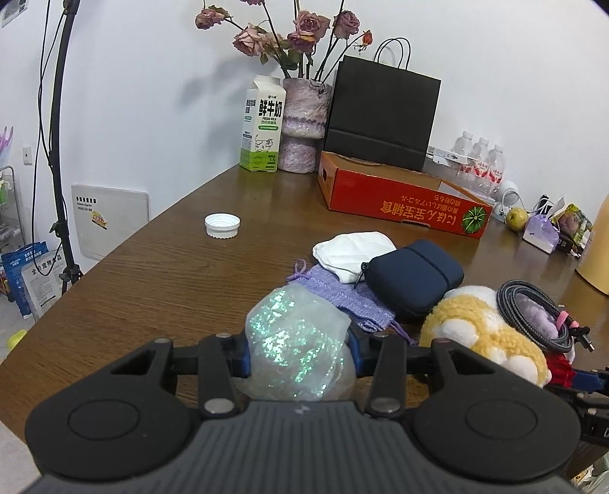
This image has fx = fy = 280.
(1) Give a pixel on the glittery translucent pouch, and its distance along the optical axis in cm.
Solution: (x=297, y=338), 11.6 cm
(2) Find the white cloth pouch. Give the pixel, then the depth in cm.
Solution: (x=353, y=249), 30.4 cm
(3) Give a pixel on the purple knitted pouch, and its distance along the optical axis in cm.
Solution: (x=343, y=295), 24.4 cm
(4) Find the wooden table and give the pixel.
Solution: (x=160, y=266)
